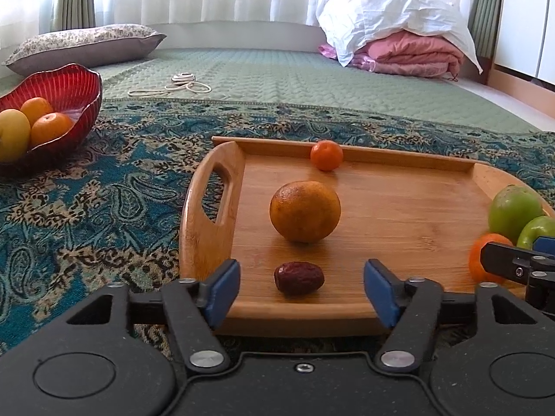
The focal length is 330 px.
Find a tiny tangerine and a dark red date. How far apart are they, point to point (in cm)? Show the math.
Tiny tangerine: at (327, 155), depth ≈ 35.2 cm
Dark red date: at (298, 278), depth ≈ 19.6 cm
Offset in the image plane ≈ 9.5 cm
Depth offset = 35.2 − 19.6 = 15.6 cm
Total distance = √(offset in the image plane² + depth offset²) = √(9.5² + 15.6²) = 18.3 cm
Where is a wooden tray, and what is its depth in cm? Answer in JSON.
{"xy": [398, 213], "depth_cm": 30.4}
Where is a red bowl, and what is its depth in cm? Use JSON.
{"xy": [74, 94], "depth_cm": 40.4}
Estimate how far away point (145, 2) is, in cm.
131.5
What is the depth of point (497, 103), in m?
1.056
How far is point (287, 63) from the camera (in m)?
1.194
